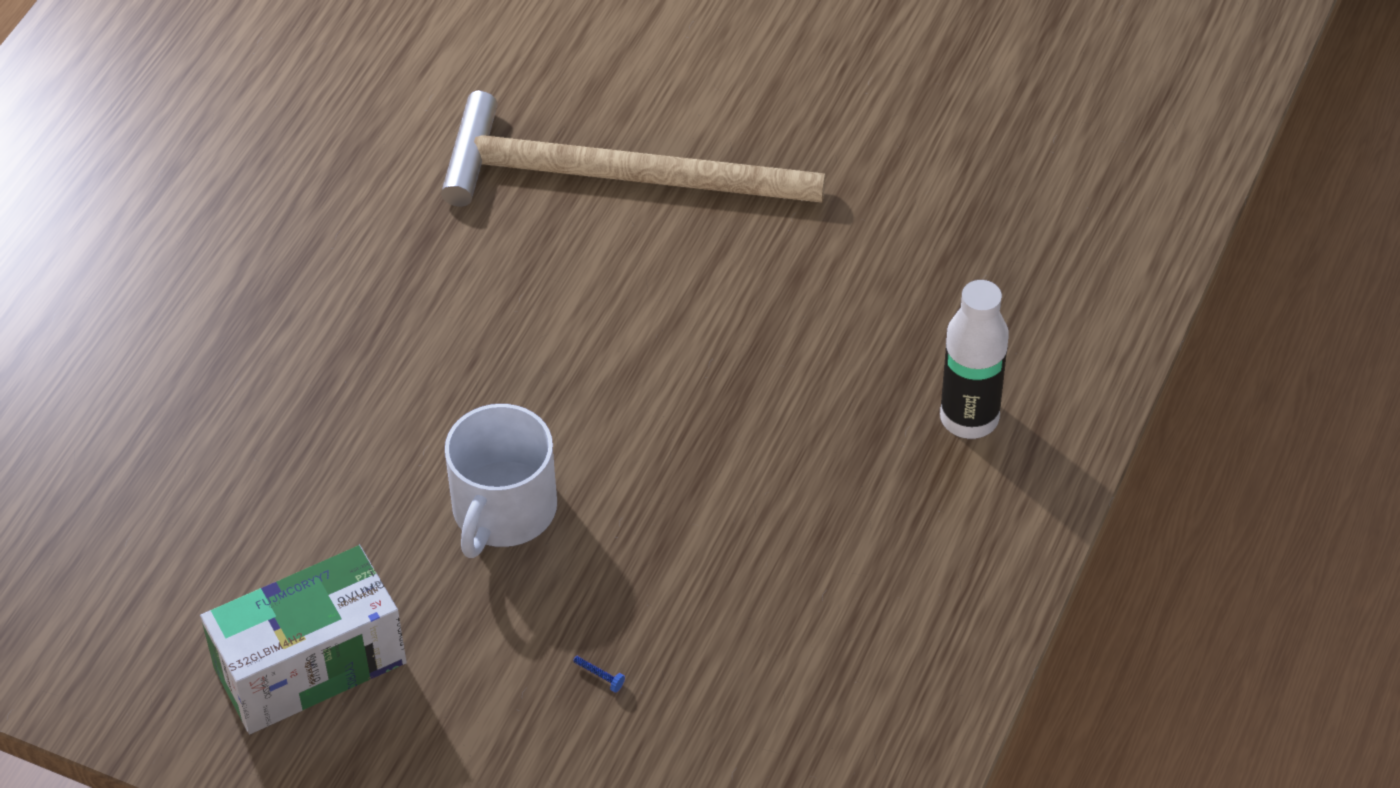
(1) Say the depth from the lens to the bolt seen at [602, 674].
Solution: 225 centimeters
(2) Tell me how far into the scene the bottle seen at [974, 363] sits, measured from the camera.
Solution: 232 centimeters
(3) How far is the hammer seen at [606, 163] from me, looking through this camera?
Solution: 255 centimeters
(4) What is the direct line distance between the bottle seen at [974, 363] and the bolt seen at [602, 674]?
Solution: 37 centimeters
